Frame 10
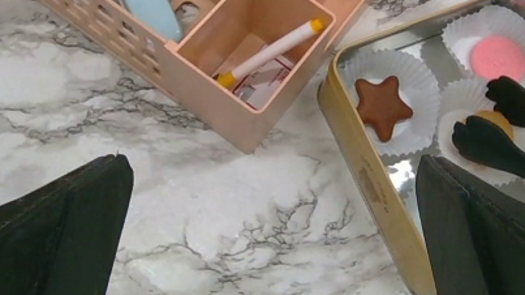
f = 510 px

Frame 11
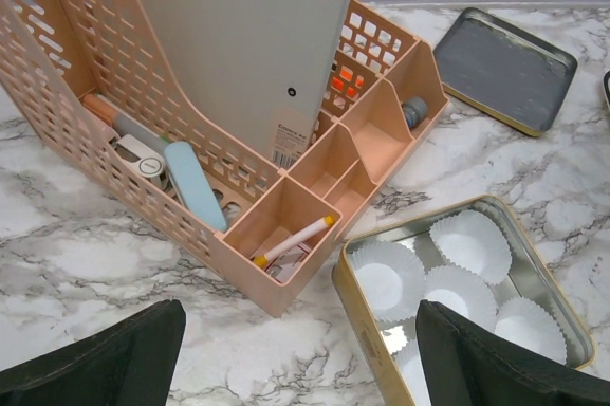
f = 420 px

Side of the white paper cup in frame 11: right.
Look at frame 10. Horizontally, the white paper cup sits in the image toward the right.
